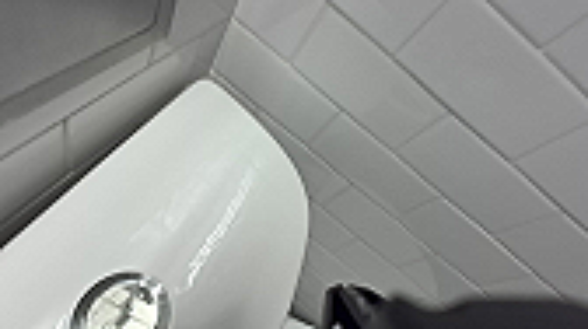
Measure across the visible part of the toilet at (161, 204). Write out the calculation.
Physical size ~ 20.7 cm
Edges: (54, 204), (306, 204)
Apparent size = 306 - 54 = 252 px
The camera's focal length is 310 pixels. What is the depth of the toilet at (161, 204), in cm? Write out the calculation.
Depth = focal length * physical size / apparent size = 310 * 20.7 / 252 = 25.5 cm
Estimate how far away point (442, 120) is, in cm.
30.5
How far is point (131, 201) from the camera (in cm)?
24.3
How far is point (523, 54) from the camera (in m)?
0.246
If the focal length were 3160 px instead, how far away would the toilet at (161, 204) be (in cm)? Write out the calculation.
Depth = focal length * physical size / apparent size = 3160 * 20.7 / 252 = 259.6 cm
